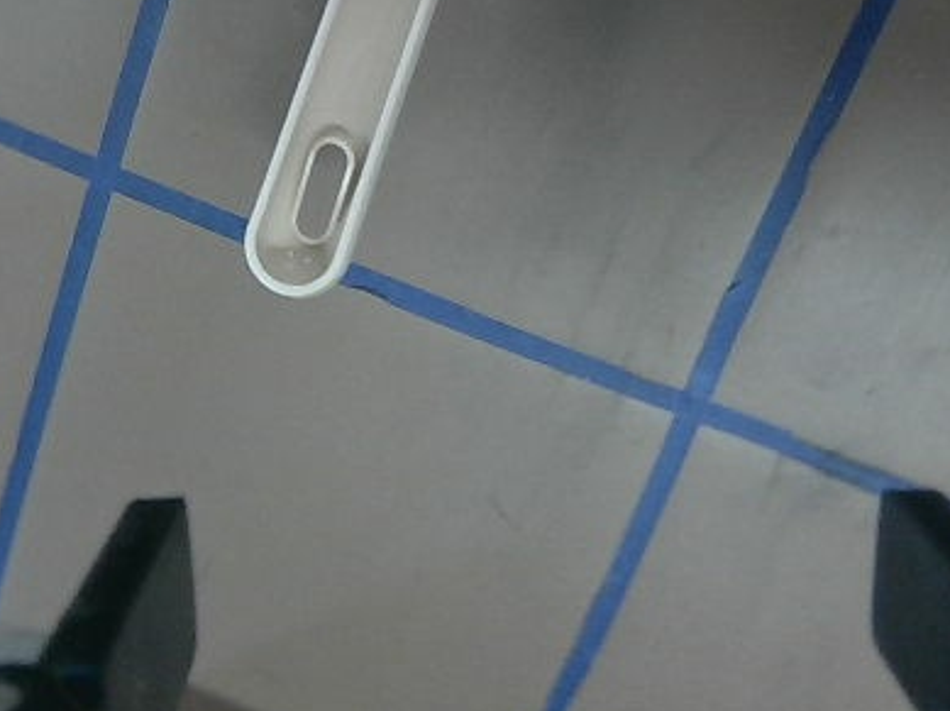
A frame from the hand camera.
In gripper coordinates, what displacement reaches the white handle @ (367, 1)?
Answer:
4.0 centimetres left, 6.8 centimetres up, 19.1 centimetres forward
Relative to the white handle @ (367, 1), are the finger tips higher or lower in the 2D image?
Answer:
lower
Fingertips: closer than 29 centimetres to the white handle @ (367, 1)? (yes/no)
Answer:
yes
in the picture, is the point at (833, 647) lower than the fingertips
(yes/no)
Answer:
yes
